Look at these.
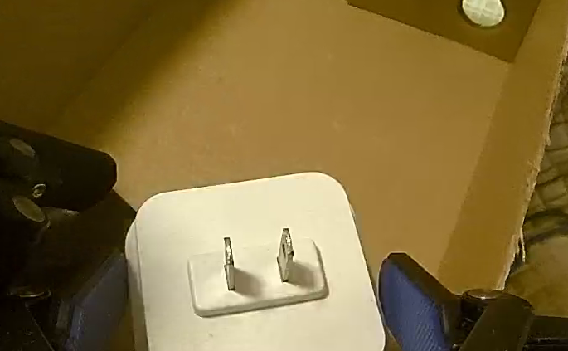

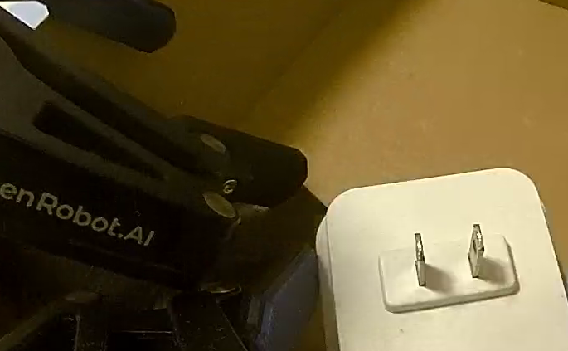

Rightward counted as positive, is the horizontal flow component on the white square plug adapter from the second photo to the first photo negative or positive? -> negative
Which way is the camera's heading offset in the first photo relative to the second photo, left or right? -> right
